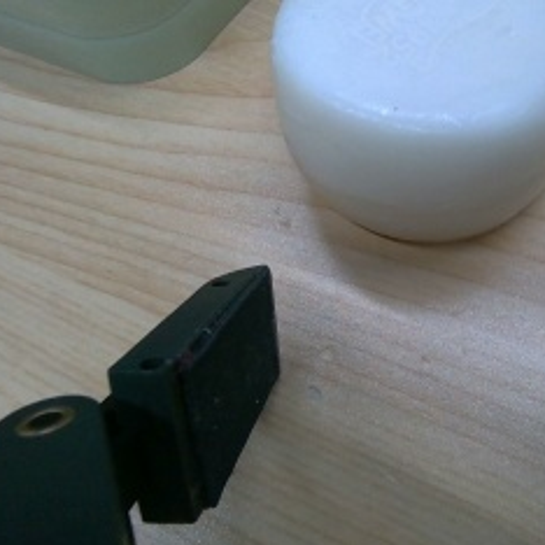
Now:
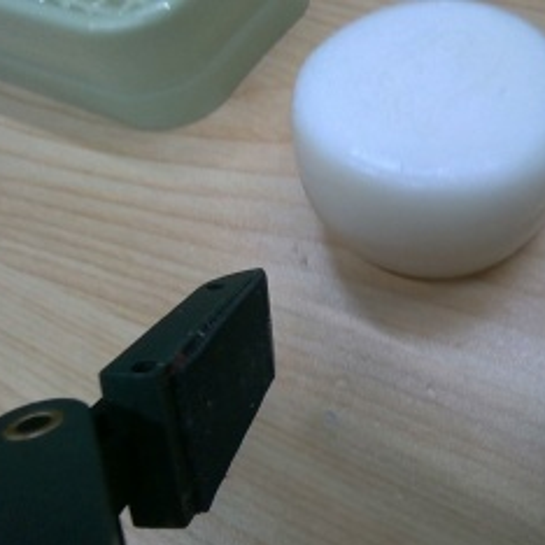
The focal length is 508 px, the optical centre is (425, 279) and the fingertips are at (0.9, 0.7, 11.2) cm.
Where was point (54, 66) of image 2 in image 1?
[7, 8]
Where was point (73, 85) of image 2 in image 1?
[29, 30]
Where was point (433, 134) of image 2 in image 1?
[431, 74]
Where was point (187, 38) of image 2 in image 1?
out of view
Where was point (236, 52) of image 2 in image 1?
out of view
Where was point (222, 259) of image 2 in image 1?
[195, 221]
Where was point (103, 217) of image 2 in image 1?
[64, 176]
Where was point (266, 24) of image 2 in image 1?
out of view
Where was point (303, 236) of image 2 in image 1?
[286, 197]
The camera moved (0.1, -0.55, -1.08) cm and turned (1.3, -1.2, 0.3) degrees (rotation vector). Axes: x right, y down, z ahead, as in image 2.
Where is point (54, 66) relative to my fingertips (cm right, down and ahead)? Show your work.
Match in image 1: (7, 8)
Lens distortion: small
Without the rotation = (7, 8) rotated by (-1.3, 1.2, -0.3) degrees = (28, 29)
Shift in y = 29 − 66 = -37 px
Pixels from centre = 29 − 279 = -250 px
Depth = (focal length × move down − pixels from centre × move ahead) ÷ shift = (508 × (-0.55) − (-250) × (-1.08)) ÷ (-37) = (-279.4 − 270) ÷ (-37) = -549.4 ÷ (-37) = 14.8 cm
Right of the camera = (x − centre x) × depth ÷ focal length = (54 − 425) × 14.8 ÷ 508 = -10.8 cm
Down from the camera = (y − centre y) × depth ÷ focal length = (66 − 279) × 14.8 ÷ 508 = -6.2 cm
From the fingertips = (right, down, depth) − fingertips = (-10.8, -6.2, 14.8) − (0.9, 0.7, 11.2) = (-11.7, -6.9, 3.6) cm
Between the fingers? no
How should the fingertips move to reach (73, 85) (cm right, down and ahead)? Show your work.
Match in image 1: (29, 30)
Lens distortion: small
Without the rotation = (29, 30) rotated by (-1.3, 1.2, -0.3) degrees = (49, 50)
Shift in y = 50 − 85 = -35 px
Pixels from centre = 50 − 279 = -229 px
Depth = (focal length × move down − pixels from centre × move ahead) ÷ shift = (508 × (-0.55) − (-229) × (-1.08)) ÷ (-35) = (-279.4 − 247.32) ÷ (-35) = -526.72 ÷ (-35) = 15.0 cm
Right of the camera = (x − centre x) × depth ÷ focal length = (73 − 425) × 15.0 ÷ 508 = -10.4 cm
Down from the camera = (y − centre y) × depth ÷ focal length = (85 − 279) × 15.0 ÷ 508 = -5.7 cm
From the fingertips = (right, down, depth) − fingertips = (-10.4, -5.7, 15.0) − (0.9, 0.7, 11.2) = (-11.3, -6.4, 3.8) cm
Between the fingers? no
